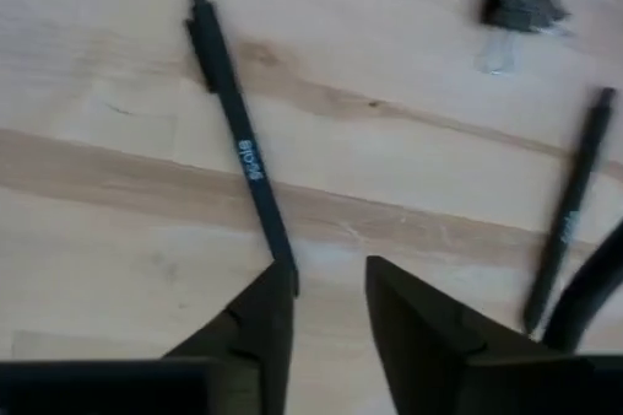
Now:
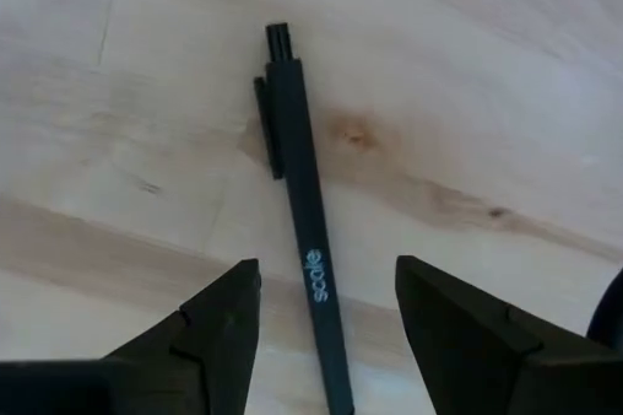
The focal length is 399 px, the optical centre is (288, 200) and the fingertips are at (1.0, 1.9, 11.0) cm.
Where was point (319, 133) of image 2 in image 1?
[235, 57]
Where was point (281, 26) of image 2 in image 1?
out of view
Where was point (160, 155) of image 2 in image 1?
[127, 86]
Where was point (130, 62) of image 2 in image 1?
[97, 18]
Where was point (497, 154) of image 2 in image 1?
[364, 59]
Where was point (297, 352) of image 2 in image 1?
[247, 232]
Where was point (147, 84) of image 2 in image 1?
[111, 33]
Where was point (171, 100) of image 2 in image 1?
[128, 43]
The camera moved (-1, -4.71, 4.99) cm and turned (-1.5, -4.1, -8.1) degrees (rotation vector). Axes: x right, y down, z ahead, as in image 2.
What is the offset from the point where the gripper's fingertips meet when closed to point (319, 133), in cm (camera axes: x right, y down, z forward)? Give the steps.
Match in image 1: (235, 57)
Lens distortion: small
Without the rotation = (235, 57) rotated by (1.5, 4.1, 8.1) degrees = (285, 42)
Disparity in y = 42 - 133 = -91 px
Pixels from centre = 42 - 200 = -158 px
Depth = (focal length * move down - pixels from centre * move ahead) / disparity = (399 * (-4.71) - (-158) * 4.99) / (-91) = (-1879.29 - (-788.42)) / (-91) = -1090.87 / (-91) = 12.0 cm
Right of the camera = (x - centre x) * depth / focal length = (319 - 288) * 12.0 / 399 = 0.9 cm
Down from the camera = (y - centre y) * depth / focal length = (133 - 200) * 12.0 / 399 = -2.0 cm
From the fingertips = (right, down, depth) - fingertips = (0.9, -2.0, 12.0) - (1.0, 1.9, 11.0) = (-0.1, -3.9, 1.0) cm
Would closing now pinch that exact spot? no
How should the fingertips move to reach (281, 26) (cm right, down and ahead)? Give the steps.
Match in image 1: out of view, so can't triangulate
Depth: about 10.4 cm
Right of the camera = (x - centre x) * depth / focal length = (281 - 288) * 10.4 / 399 = -0.2 cm
Down from the camera = (y - centre y) * depth / focal length = (26 - 200) * 10.4 / 399 = -4.5 cm
From the fingertips = (right, down, depth) - fingertips = (-0.2, -4.5, 10.4) - (1.0, 1.9, 11.0) = (-1.2, -6.4, -0.6) cm
Would closing now pinch that exact spot? no
